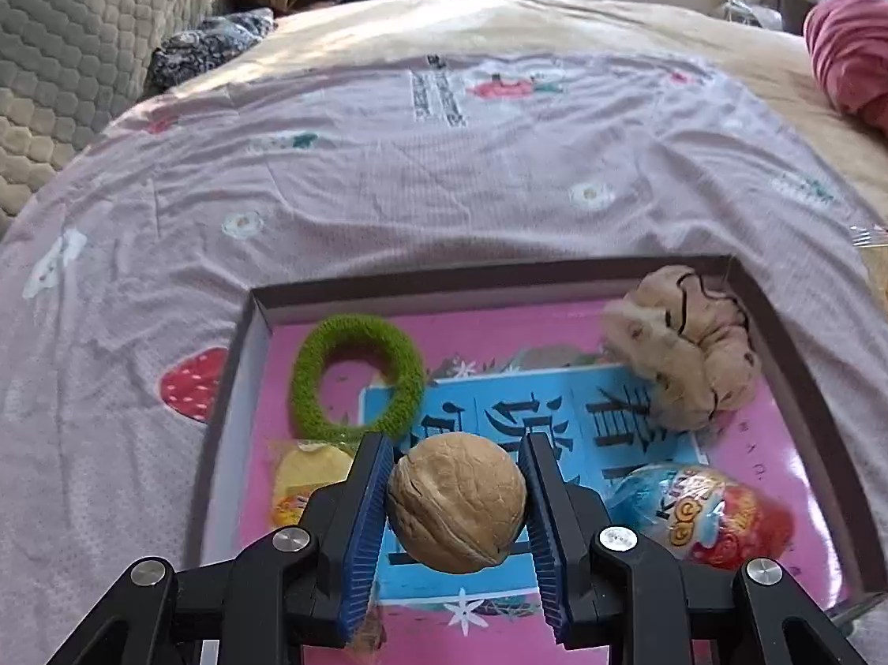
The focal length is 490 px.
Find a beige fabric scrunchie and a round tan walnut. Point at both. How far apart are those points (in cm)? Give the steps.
Beige fabric scrunchie: pixel (684, 345), depth ≈ 20.3 cm
Round tan walnut: pixel (458, 502), depth ≈ 9.6 cm
Offset across the image ≈ 10.5 cm
Depth offset = 20.3 − 9.6 = 10.7 cm
Total distance = √(offset across the image² + depth offset²) = √(10.5² + 10.7²) = 15.0 cm
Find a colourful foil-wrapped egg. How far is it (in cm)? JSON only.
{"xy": [700, 514], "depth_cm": 15.0}
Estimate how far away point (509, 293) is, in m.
0.286
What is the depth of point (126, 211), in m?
0.394
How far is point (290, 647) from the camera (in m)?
0.056
